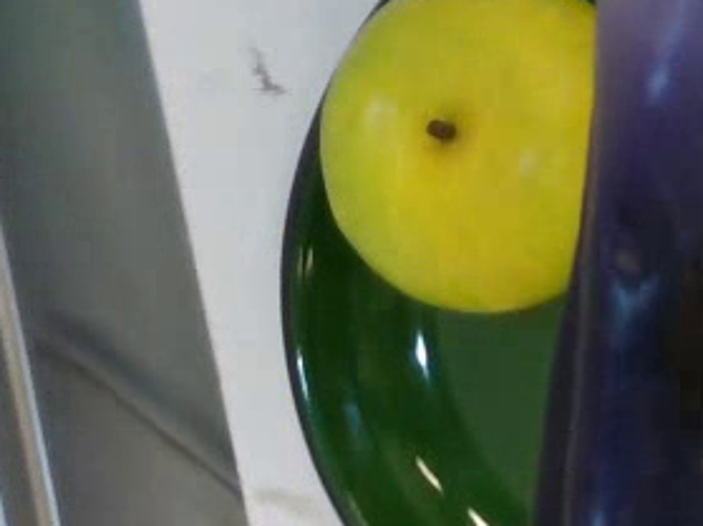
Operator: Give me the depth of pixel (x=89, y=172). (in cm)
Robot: 71 centimetres
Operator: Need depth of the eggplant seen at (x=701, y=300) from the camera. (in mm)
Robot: 155 millimetres
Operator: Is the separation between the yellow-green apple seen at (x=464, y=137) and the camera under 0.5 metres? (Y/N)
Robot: Y
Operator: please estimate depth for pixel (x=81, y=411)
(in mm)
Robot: 685 millimetres
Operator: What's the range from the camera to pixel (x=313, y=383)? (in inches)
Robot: 17 inches
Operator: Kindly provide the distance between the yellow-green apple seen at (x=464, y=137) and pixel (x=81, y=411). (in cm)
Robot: 37 centimetres
